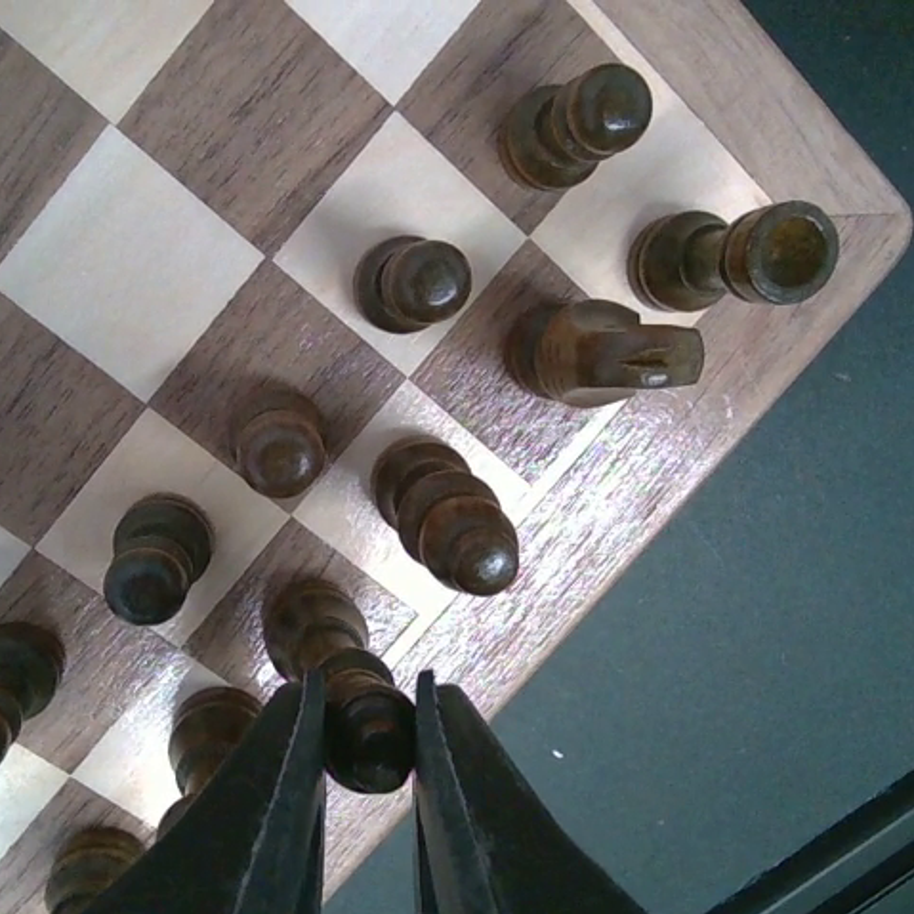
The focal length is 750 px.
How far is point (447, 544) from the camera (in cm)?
9.3
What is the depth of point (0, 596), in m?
0.12
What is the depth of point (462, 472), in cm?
10.6
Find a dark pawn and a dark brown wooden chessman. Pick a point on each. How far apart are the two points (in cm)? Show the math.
Dark pawn: pixel (10, 672), depth: about 11.4 cm
Dark brown wooden chessman: pixel (777, 256), depth: about 9.9 cm
Difference in the image plane: about 12.4 cm
Depth difference = 11.4 - 9.9 = 1.5 cm
Distance = sqrt(difference in the image plane^2 + depth difference^2) = sqrt(12.4^2 + 1.5^2) = 12.5 cm
